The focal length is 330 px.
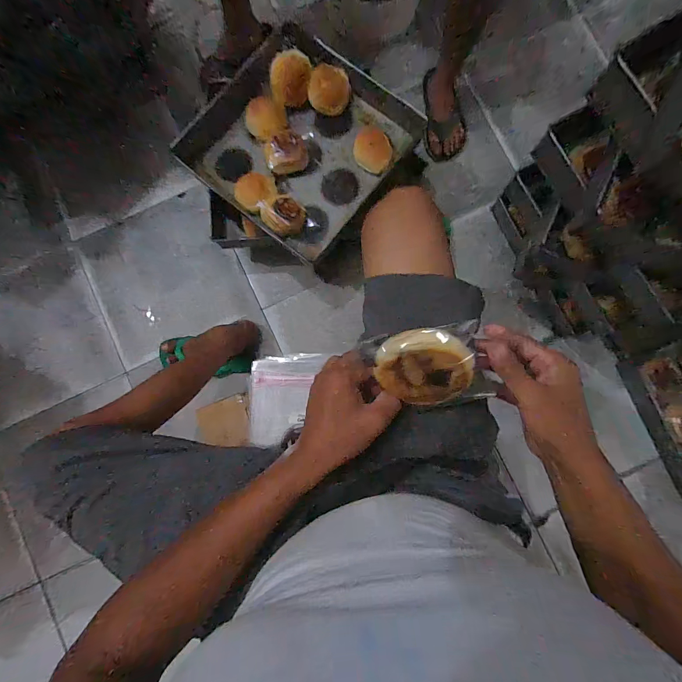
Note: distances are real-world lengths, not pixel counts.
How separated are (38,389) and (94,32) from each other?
90.2 cm

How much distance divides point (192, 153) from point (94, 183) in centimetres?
33.7

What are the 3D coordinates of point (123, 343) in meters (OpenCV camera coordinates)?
(-0.601, 0.007, 0.921)

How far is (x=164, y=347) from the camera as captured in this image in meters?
0.84

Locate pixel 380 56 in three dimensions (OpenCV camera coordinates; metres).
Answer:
(0.119, -0.850, 0.996)

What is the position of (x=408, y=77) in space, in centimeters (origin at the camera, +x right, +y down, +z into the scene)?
(19.9, -77.6, 98.2)

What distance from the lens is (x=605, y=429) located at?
3.215 feet

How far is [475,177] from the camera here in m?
0.92

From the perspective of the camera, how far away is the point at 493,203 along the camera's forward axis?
899mm

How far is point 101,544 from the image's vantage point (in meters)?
0.43

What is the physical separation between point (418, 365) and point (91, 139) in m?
1.06

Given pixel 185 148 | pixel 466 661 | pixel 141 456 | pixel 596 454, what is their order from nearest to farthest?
1. pixel 466 661
2. pixel 596 454
3. pixel 141 456
4. pixel 185 148

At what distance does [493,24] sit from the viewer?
865 millimetres

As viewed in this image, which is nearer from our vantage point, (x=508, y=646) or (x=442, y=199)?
(x=508, y=646)

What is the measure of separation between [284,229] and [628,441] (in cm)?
108.7

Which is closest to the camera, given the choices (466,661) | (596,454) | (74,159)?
(466,661)

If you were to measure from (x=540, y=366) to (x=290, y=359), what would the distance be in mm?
337

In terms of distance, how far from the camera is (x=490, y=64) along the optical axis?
0.91 meters

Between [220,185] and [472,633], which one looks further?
[220,185]

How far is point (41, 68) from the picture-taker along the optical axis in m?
0.79

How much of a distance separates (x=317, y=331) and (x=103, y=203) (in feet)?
2.24

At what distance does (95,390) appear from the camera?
2.912 ft

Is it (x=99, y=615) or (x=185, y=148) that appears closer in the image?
(x=99, y=615)
